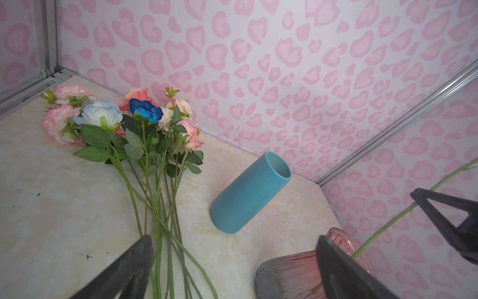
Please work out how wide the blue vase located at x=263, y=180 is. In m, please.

It measures about 0.082m.

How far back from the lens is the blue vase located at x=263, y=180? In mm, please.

It's roughly 327mm from the lens.

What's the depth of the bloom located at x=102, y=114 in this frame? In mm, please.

352mm or so.

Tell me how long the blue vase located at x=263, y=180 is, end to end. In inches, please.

around 8.6in

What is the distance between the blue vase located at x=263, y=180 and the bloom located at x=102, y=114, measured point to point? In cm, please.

roughly 35.7cm

